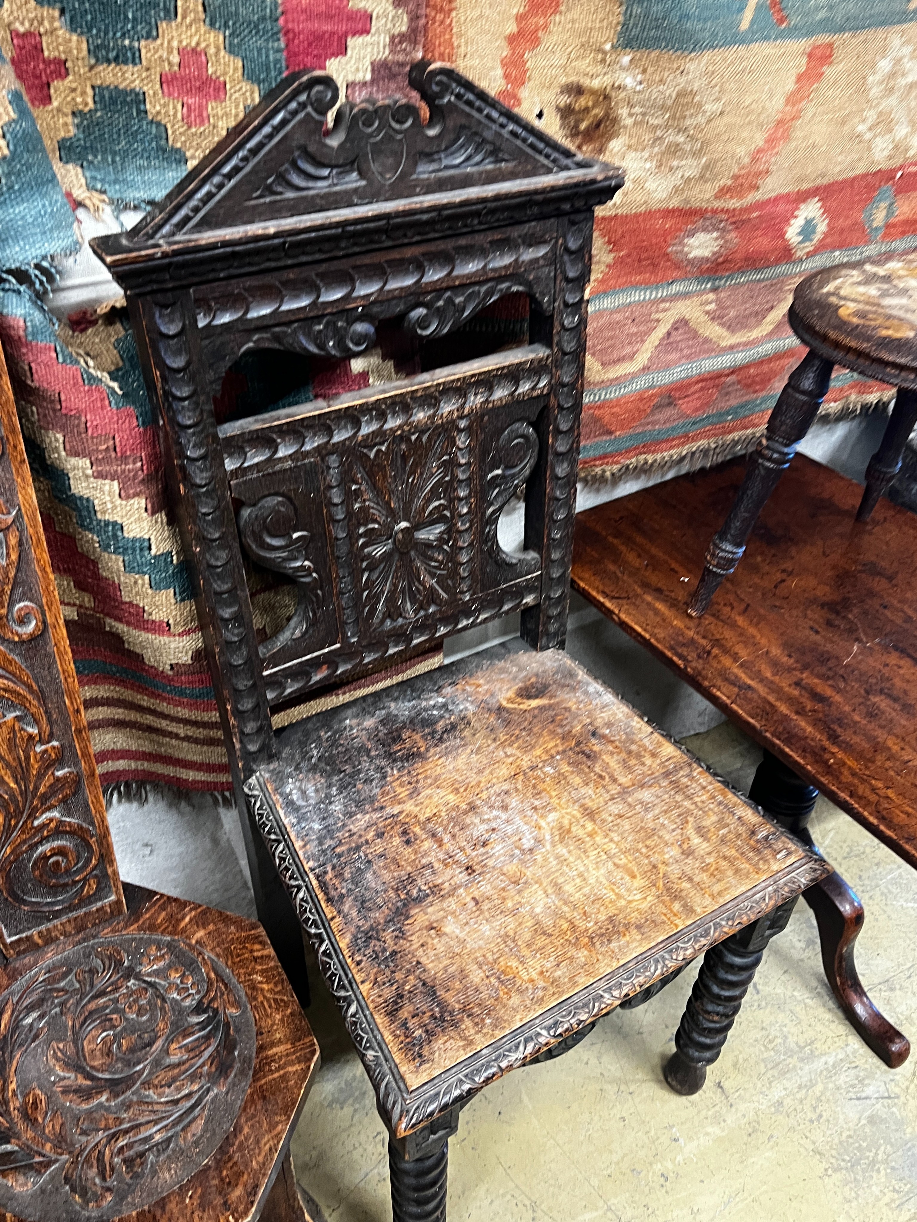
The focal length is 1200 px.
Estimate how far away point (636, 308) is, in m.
1.435
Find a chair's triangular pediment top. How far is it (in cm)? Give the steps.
Position in the image: (352, 157)
Edge pixels: (132, 230), (605, 168)
Span in the image = sqrt((605 - 132)^2 + (230 - 168)^2) = 477 px
Actual span ≈ 41.0 cm
Distance from the camera = focal length * actual span / span in the image = 1200 * 41.0 / 477 = 103.1 cm
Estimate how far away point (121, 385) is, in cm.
114.7
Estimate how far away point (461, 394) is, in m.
1.215
